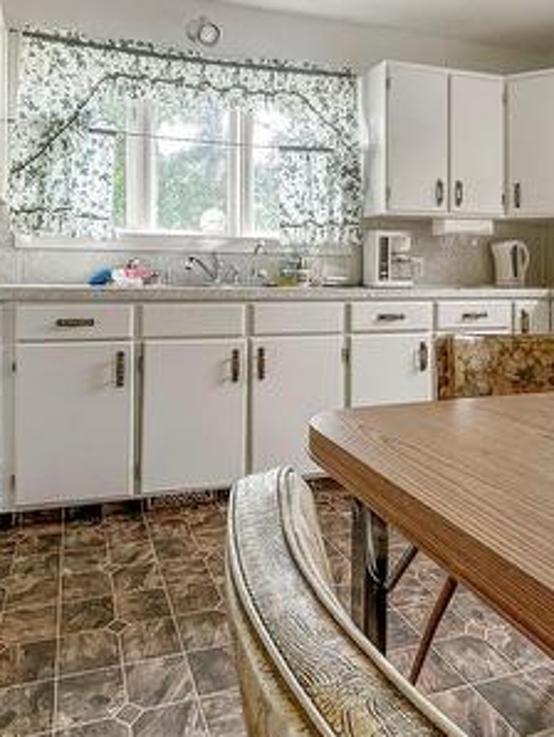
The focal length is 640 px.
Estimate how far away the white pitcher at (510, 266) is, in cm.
387.5
